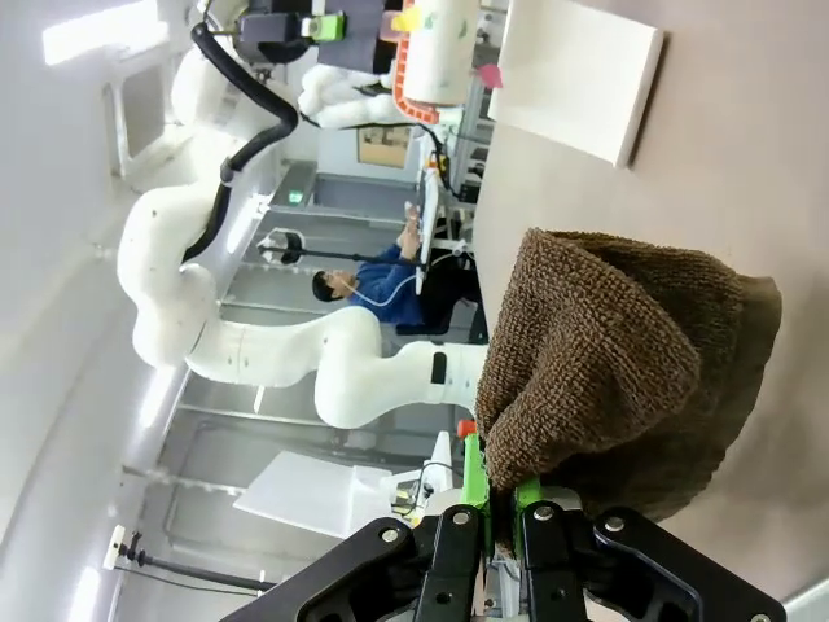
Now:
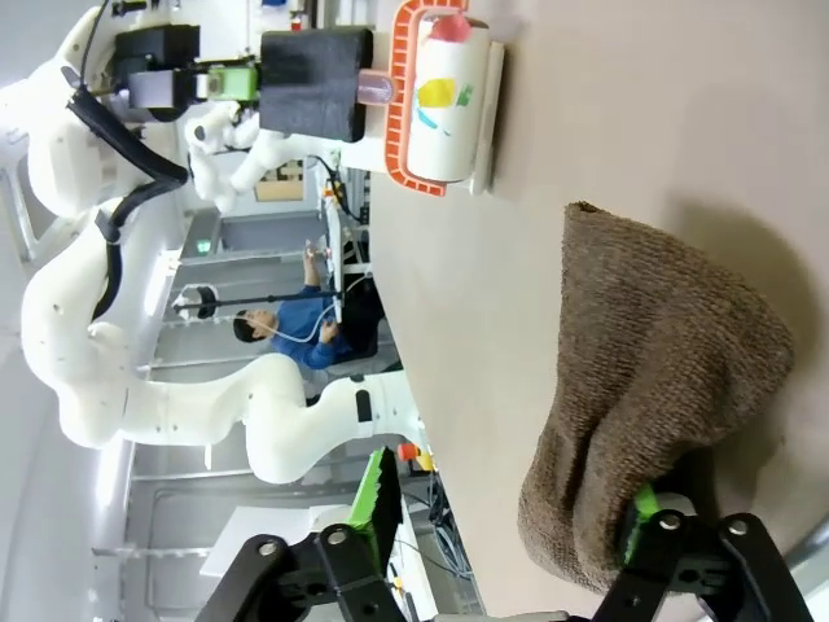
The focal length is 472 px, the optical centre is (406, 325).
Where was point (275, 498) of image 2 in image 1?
[315, 452]
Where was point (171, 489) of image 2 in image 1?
[216, 423]
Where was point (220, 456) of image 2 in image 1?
[271, 402]
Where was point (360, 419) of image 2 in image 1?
[433, 380]
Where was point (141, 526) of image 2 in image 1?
[177, 454]
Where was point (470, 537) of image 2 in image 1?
hidden
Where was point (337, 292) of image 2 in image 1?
[422, 263]
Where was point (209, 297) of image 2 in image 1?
[295, 244]
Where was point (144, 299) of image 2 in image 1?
[228, 237]
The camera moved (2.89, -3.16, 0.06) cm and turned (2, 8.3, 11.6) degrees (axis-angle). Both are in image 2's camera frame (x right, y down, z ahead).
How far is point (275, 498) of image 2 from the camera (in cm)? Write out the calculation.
Match in image 1: (315, 452)
Lens distortion: too large to triangulate
Estimated depth: about 312.3 cm
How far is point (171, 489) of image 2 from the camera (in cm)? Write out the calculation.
Match in image 1: (216, 423)
Lens distortion: too large to triangulate
Estimated depth: about 304.7 cm
